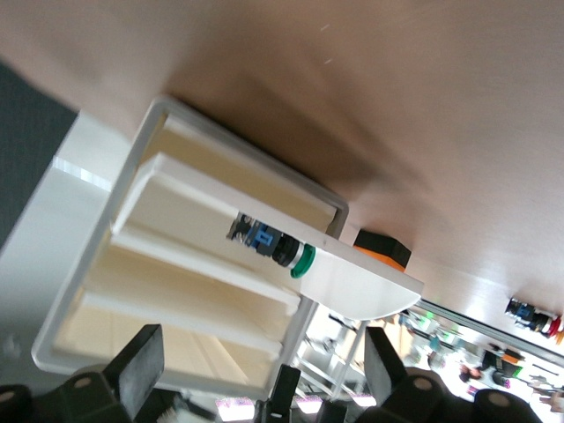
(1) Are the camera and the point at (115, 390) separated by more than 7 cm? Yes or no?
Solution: Yes
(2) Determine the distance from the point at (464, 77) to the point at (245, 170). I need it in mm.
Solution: 285 mm
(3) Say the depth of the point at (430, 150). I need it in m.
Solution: 0.236 m
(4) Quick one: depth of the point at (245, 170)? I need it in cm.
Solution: 41.1 cm
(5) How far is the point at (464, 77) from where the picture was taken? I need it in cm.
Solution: 15.9 cm
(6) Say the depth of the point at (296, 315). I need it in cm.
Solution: 46.6 cm
